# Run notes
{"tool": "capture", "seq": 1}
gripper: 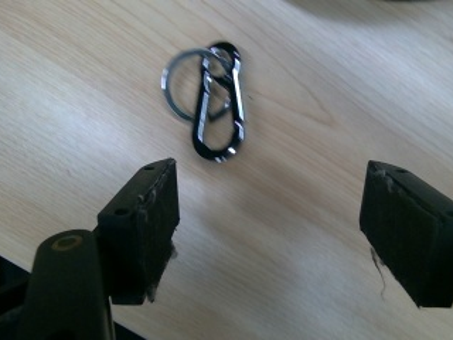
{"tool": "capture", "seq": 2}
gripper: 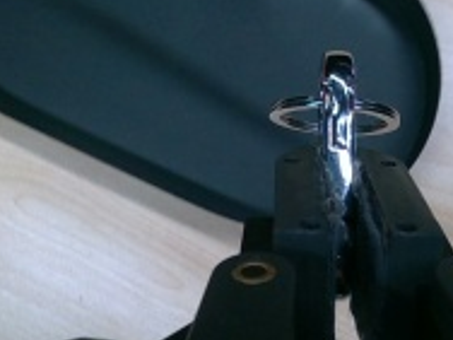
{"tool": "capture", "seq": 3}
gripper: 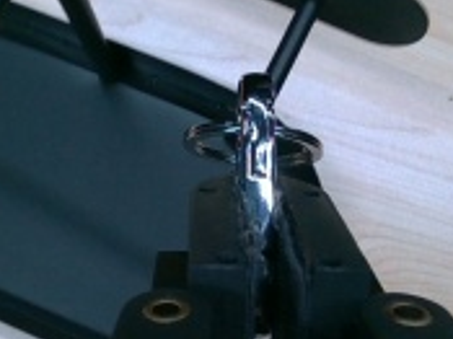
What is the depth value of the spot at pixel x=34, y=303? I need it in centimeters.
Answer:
30.0 centimeters
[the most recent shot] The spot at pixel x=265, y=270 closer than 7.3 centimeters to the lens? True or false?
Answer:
False
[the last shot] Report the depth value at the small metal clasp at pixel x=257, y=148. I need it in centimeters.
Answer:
9.7 centimeters
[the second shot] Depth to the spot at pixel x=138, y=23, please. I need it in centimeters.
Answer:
30.2 centimeters
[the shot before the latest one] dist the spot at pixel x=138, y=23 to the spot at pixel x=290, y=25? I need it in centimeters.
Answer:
8.5 centimeters
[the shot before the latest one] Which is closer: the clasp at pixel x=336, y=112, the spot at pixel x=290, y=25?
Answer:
The clasp at pixel x=336, y=112
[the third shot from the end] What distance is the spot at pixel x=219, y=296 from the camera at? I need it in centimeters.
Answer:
14.5 centimeters
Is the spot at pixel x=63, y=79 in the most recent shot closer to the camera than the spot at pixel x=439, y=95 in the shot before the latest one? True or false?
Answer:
False
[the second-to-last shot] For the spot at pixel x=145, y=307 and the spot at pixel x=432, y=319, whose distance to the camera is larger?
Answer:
The spot at pixel x=145, y=307
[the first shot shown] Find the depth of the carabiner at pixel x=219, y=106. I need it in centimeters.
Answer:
13.3 centimeters
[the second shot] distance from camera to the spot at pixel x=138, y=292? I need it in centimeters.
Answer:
28.7 centimeters
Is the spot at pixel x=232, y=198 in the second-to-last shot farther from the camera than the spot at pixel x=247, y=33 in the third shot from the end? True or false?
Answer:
True
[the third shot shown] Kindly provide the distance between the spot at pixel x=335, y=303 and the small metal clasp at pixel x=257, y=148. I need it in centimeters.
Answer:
3.1 centimeters
